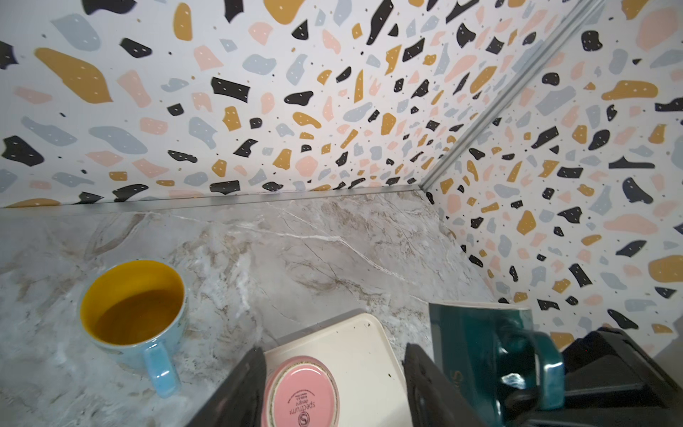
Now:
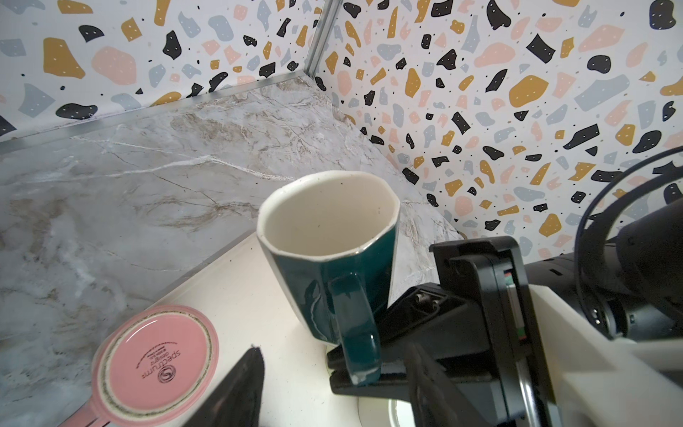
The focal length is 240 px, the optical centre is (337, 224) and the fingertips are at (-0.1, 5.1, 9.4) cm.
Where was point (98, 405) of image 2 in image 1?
[260, 420]
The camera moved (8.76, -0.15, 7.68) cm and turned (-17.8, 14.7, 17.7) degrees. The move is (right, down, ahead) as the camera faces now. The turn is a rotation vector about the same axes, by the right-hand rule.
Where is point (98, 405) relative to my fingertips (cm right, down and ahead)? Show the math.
Same point in image 1: (260, 420)
Lens distortion: small
With the camera's turn undone = (260, 420) rotated by (17.8, -14.7, -17.7) degrees = (257, 349)
Shift in x = 257 - 98 = 159 px
Pixels from centre = 257 - 337 = -80 px
Depth = (focal length * move right - pixels from centre * move ahead) / shift = (240 * 8.76 - (-80) * 7.68) / 159 = (2102.4 - (-614.4)) / 159 = 2716.8 / 159 = 17.1 cm
Right of the camera ≈ -17.2 cm
Down from the camera ≈ 12.1 cm
From the fingertips = (right, down, depth) - fingertips = (-17.2, 12.1, 17.1) - (-0.1, 5.1, 9.4) = (-17.1, 7.0, 7.7) cm
Is that point where the fingertips would close? no
